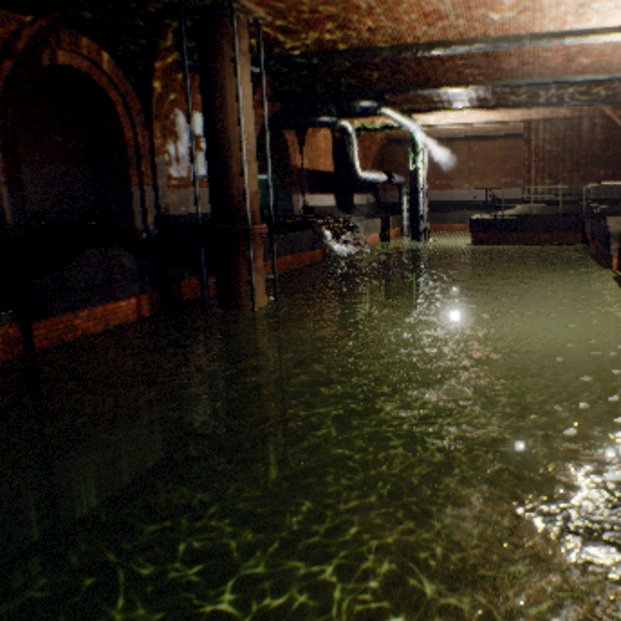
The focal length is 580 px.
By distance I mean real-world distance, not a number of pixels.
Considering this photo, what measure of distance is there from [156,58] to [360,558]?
38.8 feet

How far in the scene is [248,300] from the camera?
40.5ft

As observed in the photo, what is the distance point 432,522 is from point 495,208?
27.6 metres

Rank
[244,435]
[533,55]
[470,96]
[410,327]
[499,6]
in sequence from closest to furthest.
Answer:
[499,6] < [244,435] < [533,55] < [470,96] < [410,327]

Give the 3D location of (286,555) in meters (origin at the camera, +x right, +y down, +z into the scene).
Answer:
(-0.36, 4.35, 10.61)

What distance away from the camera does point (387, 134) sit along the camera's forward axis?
32.5 m

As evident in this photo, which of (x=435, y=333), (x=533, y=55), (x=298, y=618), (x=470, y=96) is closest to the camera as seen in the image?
(x=298, y=618)

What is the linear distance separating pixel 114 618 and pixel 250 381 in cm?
483

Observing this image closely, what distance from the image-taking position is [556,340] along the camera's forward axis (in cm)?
2220

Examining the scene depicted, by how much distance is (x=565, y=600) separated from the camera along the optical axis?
8.28 meters

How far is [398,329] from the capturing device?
2630 cm

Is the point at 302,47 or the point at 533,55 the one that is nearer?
the point at 302,47

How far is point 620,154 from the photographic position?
24.1 meters

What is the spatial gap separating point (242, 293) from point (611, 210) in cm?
1938

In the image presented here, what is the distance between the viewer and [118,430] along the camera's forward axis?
11.6 m

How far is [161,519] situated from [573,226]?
65.3 feet

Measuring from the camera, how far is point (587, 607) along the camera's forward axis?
7.98 meters

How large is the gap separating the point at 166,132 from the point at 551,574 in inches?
542

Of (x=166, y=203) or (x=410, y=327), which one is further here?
(x=410, y=327)

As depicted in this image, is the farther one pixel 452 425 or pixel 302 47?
pixel 452 425

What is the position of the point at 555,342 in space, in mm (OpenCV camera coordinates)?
(9909, 1280, 22063)

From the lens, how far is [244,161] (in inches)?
455

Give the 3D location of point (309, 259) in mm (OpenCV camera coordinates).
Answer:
(88, -1794, 20221)
